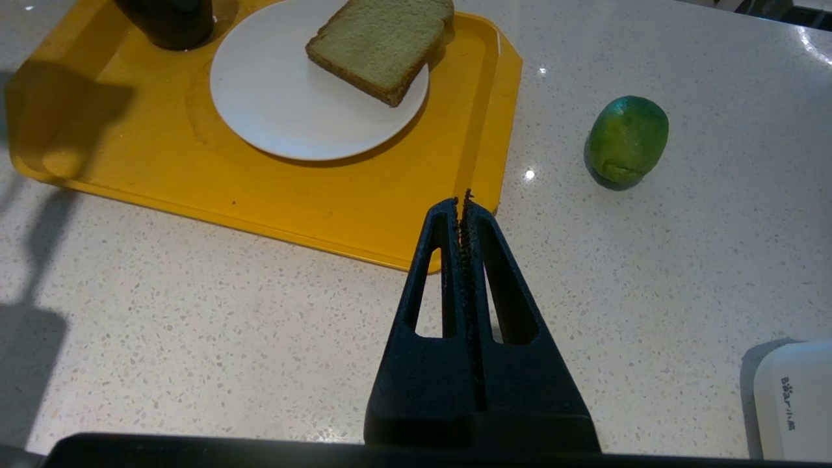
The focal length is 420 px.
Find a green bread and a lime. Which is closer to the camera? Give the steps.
Green bread: pixel (382, 43), depth ≈ 40.1 cm
Lime: pixel (627, 138), depth ≈ 34.3 cm
Depths: 34.3 < 40.1
Closer: lime
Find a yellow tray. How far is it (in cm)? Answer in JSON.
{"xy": [195, 176], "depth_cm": 36.7}
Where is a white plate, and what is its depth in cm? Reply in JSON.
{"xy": [273, 110], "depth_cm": 37.3}
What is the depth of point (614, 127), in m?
0.347
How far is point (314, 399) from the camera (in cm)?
29.8
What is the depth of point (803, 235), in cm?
36.9
